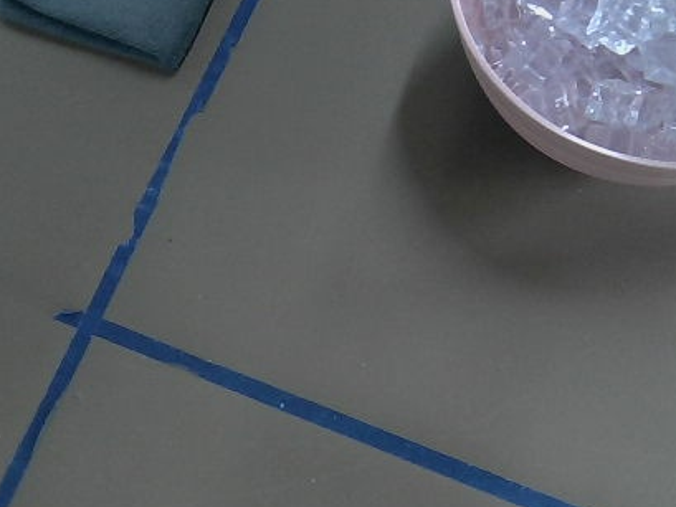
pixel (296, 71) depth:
17.3 in
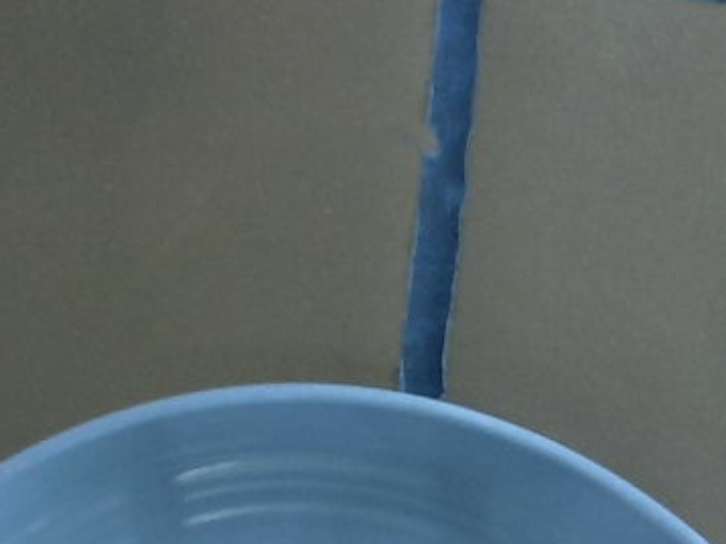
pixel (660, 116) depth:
8.3 in
